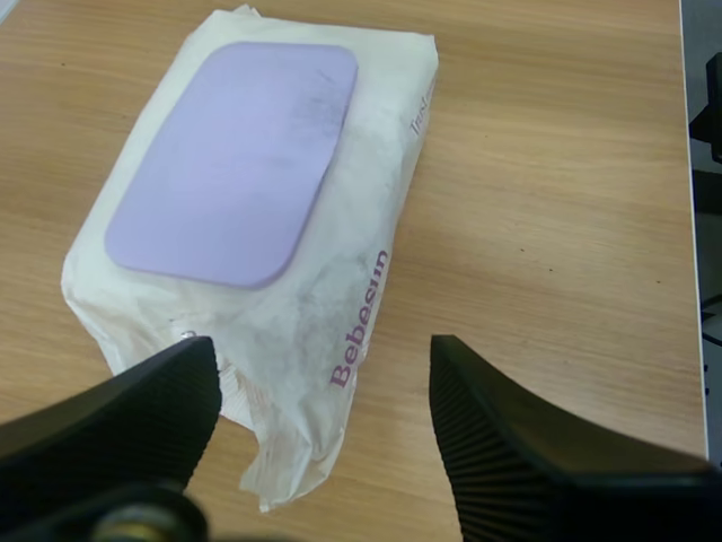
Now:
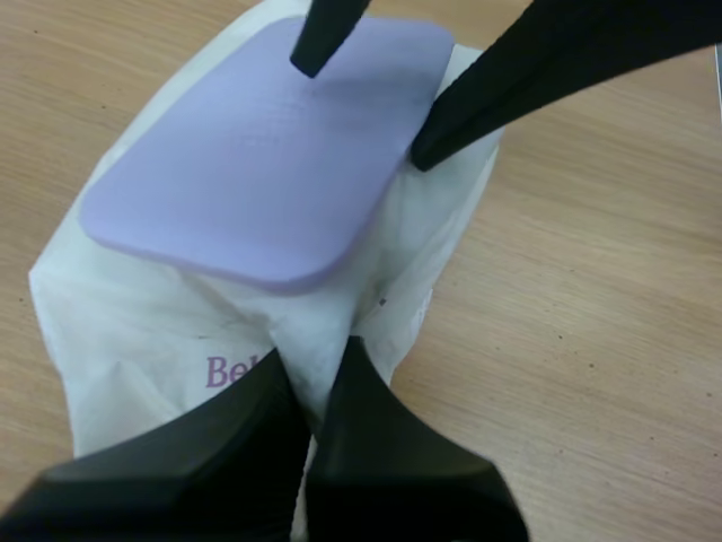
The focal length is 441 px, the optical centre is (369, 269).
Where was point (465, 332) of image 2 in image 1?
[438, 256]
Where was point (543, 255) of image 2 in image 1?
[504, 183]
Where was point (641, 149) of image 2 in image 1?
[598, 72]
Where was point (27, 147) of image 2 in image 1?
[73, 160]
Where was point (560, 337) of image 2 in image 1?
[521, 250]
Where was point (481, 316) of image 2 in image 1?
[451, 242]
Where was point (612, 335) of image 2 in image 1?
[569, 243]
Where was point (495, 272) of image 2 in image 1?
[462, 203]
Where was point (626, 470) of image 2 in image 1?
[582, 350]
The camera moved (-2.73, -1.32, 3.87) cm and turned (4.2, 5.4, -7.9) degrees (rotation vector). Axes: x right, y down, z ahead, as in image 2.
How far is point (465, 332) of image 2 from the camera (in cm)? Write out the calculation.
In image 1: (438, 256)
Lens distortion: small
Corrected for the turn = (438, 256) rotated by (-4.2, -5.4, 7.9) degrees = (395, 295)
Disparity in x = 395 − 465 = -70 px
Pixels from centre = 395 − 369 = 26 px
Depth = (focal length × move right − pixels from centre × move ahead) ÷ disparity = (441 × (-2.73) − 26 × 3.87) ÷ (-70) = (-1203.93 − 100.62) ÷ (-70) = -1304.55 ÷ (-70) = 18.6 cm
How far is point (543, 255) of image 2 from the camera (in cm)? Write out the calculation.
In image 1: (504, 183)
Lens distortion: small
Corrected for the turn = (504, 183) rotated by (-4.2, -5.4, 7.9) degrees = (467, 234)
Disparity in x = 467 − 543 = -76 px
Pixels from centre = 467 − 369 = 98 px
Depth = (focal length × move right − pixels from centre × move ahead) ÷ disparity = (441 × (-2.73) − 98 × 3.87) ÷ (-76) = (-1203.93 − 379.26) ÷ (-76) = -1583.19 ÷ (-76) = 20.8 cm
